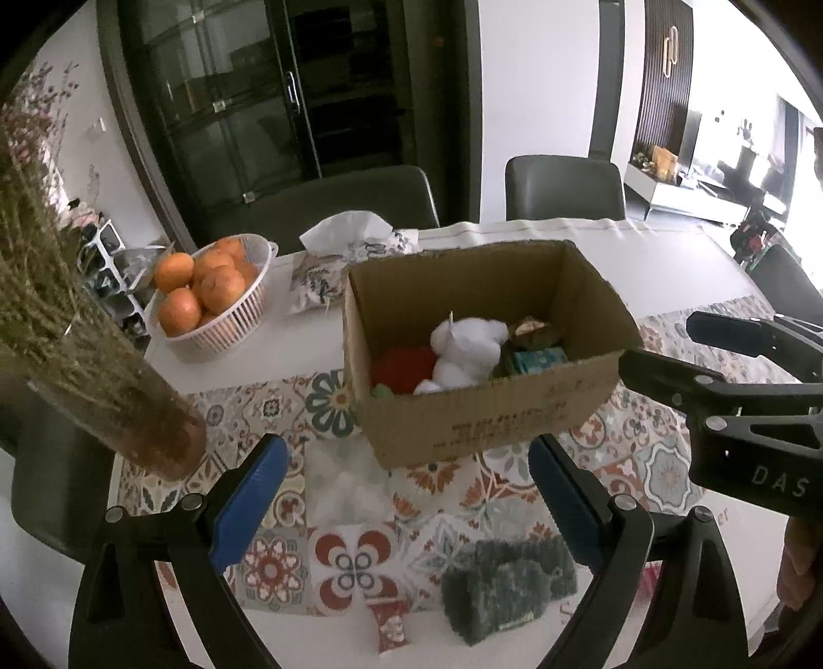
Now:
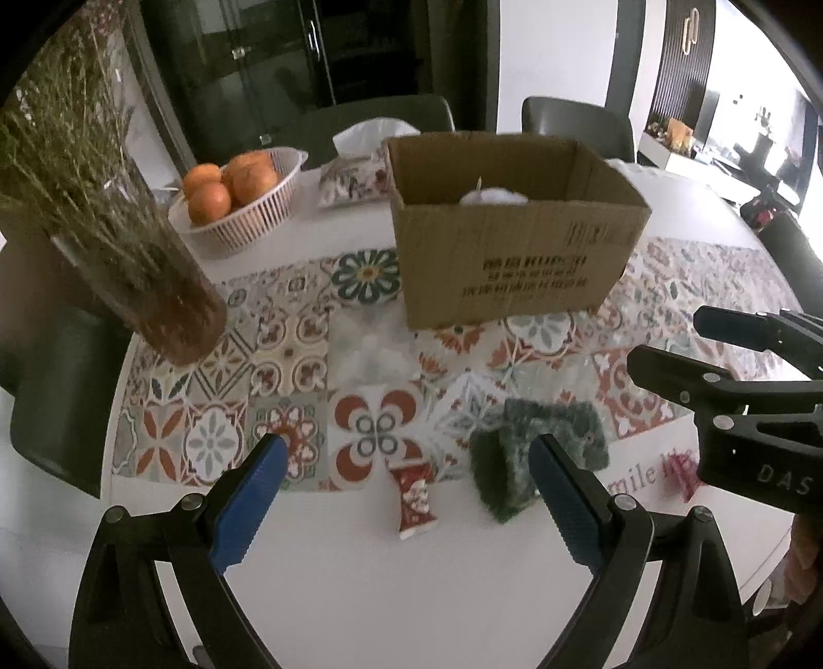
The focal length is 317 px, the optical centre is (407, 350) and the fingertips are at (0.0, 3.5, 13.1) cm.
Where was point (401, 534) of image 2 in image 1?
[380, 654]
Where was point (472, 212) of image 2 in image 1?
[435, 397]
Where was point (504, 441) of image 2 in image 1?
[472, 588]
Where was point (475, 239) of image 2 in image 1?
[440, 415]
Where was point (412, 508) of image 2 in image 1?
[388, 638]
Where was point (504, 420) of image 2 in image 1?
[474, 561]
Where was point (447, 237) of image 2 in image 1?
[410, 417]
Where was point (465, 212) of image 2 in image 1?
[427, 398]
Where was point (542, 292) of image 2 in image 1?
[519, 430]
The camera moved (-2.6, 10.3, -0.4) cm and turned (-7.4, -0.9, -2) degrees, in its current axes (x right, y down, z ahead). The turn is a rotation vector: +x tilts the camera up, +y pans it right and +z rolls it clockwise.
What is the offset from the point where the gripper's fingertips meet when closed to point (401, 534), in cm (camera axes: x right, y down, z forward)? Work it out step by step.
Match in image 1: (380, 654)
Lens distortion: too large to triangulate
Depth ≈ 22.6 cm
Right of the camera ≈ -0.5 cm
Down from the camera ≈ 15.0 cm
From the fingertips = (right, down, depth) - fingertips = (-0.5, 15.0, 22.6) - (0.0, 3.5, 13.1) = (-0.5, 11.5, 9.5) cm
Between the fingers? no
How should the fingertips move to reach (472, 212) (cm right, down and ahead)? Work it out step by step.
Match in image 1: (435, 397)
Lens distortion: too large to triangulate
Depth ≈ 20.5 cm
Right of the camera ≈ 4.6 cm
Down from the camera ≈ -9.7 cm
From the fingertips = (right, down, depth) - fingertips = (4.6, -9.7, 20.5) - (0.0, 3.5, 13.1) = (4.6, -13.2, 7.4) cm
Between the fingers? no
